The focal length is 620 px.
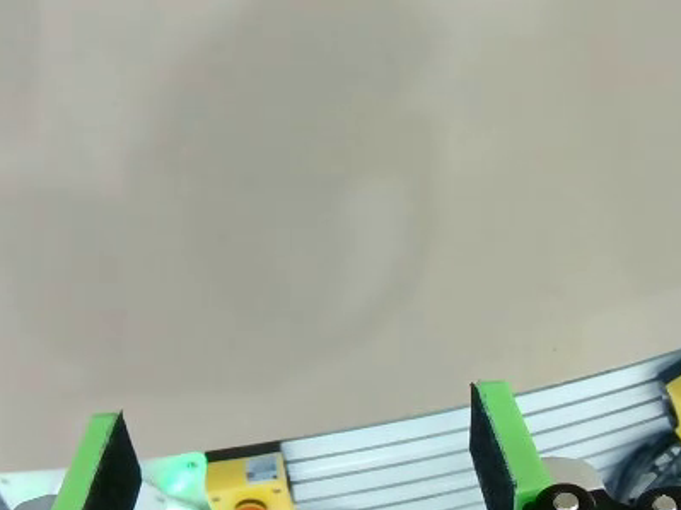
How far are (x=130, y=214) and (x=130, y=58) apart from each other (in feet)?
0.278

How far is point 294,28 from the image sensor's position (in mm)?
293

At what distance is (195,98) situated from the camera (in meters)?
0.302

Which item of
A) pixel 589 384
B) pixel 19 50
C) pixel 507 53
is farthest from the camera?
pixel 589 384

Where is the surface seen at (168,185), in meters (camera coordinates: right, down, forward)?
(-0.091, -0.037, 0.320)

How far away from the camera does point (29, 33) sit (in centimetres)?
27.4

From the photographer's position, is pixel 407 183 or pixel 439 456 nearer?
pixel 407 183

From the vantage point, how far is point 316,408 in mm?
396

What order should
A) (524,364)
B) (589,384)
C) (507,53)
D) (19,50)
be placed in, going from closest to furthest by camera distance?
(19,50) < (507,53) < (524,364) < (589,384)

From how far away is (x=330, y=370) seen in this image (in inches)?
15.08

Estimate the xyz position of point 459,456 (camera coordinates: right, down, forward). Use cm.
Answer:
(12.8, 21.2, 62.6)

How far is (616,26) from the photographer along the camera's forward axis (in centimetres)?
31.1

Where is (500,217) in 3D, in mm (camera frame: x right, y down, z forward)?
(93, -21, 352)

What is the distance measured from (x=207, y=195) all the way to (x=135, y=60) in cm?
8.1

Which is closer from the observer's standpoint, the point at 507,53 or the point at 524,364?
the point at 507,53

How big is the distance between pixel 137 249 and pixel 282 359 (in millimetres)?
111

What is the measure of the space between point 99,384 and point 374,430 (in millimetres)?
307

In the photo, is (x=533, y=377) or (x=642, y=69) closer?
(x=642, y=69)

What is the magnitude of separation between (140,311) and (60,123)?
119 millimetres

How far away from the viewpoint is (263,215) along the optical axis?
0.334 metres

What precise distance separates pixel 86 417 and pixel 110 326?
0.253 ft

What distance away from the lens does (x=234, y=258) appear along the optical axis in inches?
13.48

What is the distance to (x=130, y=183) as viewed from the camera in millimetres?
316
